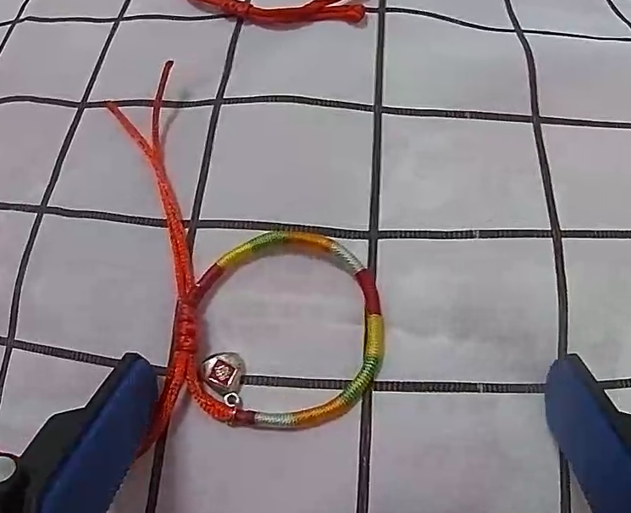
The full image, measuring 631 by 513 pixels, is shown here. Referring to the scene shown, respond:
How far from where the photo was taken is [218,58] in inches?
6.11

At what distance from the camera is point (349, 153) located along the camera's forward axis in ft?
0.46

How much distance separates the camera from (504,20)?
6.29 inches

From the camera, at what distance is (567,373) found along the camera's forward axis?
0.324ft

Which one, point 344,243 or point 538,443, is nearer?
point 538,443

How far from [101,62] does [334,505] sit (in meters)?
0.15

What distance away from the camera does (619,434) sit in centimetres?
7.7

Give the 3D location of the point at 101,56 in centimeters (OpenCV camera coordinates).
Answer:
(-7.5, -6.7, 15.9)

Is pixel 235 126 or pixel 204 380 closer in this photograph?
pixel 204 380

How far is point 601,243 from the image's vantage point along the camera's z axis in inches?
4.81

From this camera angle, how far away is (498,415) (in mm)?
108

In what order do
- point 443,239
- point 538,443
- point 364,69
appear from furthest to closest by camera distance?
1. point 364,69
2. point 443,239
3. point 538,443

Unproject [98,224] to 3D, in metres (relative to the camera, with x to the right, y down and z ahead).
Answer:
(-0.059, -0.008, 0.134)

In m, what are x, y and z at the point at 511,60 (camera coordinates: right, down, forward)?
(0.063, -0.063, 0.150)

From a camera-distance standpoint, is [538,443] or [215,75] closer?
[538,443]

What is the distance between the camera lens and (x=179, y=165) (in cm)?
14.1

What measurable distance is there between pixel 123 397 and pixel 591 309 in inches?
4.31

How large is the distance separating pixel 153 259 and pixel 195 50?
7.3 cm

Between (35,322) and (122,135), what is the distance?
6.0 centimetres

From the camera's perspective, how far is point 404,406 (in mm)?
111

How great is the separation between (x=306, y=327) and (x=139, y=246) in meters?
0.05

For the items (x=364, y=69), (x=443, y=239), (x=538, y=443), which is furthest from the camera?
(x=364, y=69)
